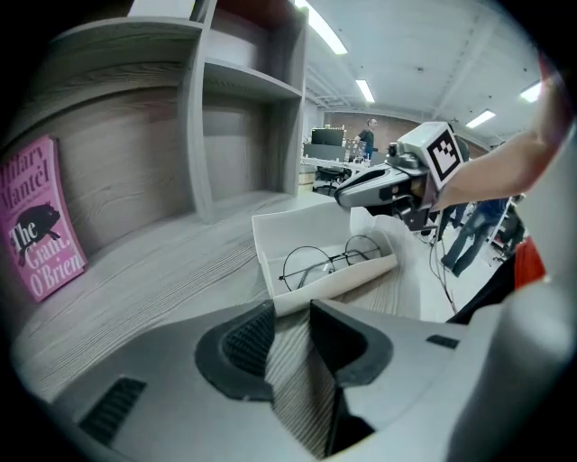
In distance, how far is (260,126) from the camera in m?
0.339

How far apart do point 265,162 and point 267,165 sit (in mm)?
11

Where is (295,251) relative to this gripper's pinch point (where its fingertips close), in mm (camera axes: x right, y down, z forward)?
(0, -28, 65)

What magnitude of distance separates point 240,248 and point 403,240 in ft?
0.983

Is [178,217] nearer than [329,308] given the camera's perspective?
No

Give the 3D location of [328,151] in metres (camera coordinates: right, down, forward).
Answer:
(0.653, -1.343, 2.016)

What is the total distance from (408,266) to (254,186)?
1.441 feet

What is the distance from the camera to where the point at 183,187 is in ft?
0.842

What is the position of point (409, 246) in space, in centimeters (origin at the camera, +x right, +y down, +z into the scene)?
(22.8, 2.9, 20.6)

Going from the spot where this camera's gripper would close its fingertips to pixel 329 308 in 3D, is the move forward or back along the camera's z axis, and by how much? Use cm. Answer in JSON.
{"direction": "back", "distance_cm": 1.9}

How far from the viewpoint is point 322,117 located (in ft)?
12.352

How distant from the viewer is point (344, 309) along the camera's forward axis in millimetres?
86

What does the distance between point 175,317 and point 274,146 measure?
446 mm

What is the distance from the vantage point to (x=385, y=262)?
14.3 centimetres

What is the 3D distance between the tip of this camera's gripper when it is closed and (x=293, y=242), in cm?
7.6

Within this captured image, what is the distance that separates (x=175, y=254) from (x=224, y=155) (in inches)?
10.77

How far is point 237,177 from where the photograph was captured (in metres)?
0.362

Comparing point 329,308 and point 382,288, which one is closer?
point 329,308

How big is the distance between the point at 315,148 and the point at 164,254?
8.376 feet

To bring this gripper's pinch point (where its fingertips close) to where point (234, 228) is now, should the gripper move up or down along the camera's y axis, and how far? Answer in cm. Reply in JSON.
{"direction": "up", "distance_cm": 5.8}

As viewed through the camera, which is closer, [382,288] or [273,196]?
[382,288]

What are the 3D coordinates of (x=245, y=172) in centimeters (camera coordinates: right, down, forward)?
(-13.1, -17.6, 37.6)

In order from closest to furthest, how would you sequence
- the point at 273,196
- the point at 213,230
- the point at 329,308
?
the point at 329,308
the point at 213,230
the point at 273,196

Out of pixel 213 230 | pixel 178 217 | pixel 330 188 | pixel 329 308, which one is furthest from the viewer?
pixel 330 188

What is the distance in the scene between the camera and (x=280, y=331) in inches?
3.84

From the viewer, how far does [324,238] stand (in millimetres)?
186

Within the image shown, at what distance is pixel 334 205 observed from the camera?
0.186 meters
